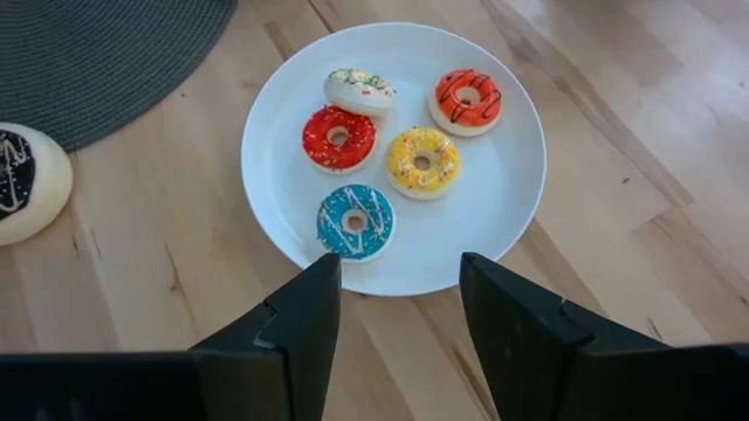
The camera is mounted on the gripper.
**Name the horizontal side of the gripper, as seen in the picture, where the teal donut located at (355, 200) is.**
Left

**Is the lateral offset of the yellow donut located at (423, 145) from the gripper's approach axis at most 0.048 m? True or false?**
True

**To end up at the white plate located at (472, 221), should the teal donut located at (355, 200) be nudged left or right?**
Right

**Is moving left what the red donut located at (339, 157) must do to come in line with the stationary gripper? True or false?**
False

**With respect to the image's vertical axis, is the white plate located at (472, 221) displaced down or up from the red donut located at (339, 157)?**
Down

